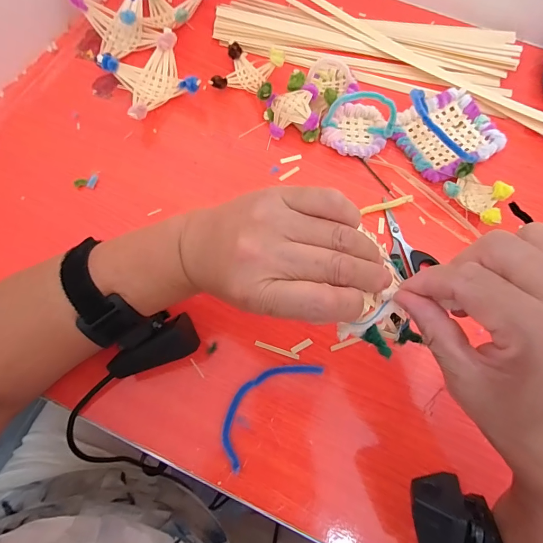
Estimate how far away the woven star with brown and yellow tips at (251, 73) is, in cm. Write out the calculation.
Edges: (209, 82), (283, 54)
Actual span: about 9.0 cm
Span in the image = sqrt((283 - 209)^2 + (82 - 54)^2) = 79 px
Focal length: about 370 px
Distance from the camera = focal length * actual span / span in the image = 370 * 9.0 / 79 = 42.2 cm
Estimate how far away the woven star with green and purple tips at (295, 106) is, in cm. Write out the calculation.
Edges: (301, 71), (302, 138)
Actual span: about 7.3 cm
Span in the image = sqrt((302 - 301)^2 + (138 - 71)^2) = 67 px
Distance from the camera = focal length * actual span / span in the image = 370 * 7.3 / 67 = 40.3 cm
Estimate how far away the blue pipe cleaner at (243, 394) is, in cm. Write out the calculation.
Edges: (322, 366), (233, 471)
Actual span: about 11.7 cm
Span in the image = sqrt((322 - 233)^2 + (471 - 366)^2) = 138 px
Distance from the camera = focal length * actual span / span in the image = 370 * 11.7 / 138 = 31.4 cm
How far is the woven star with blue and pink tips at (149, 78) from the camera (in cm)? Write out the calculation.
Edges: (103, 70), (175, 33)
Actual span: about 8.9 cm
Span in the image = sqrt((175 - 103)^2 + (70 - 33)^2) = 81 px
Distance from the camera = focal length * actual span / span in the image = 370 * 8.9 / 81 = 40.7 cm
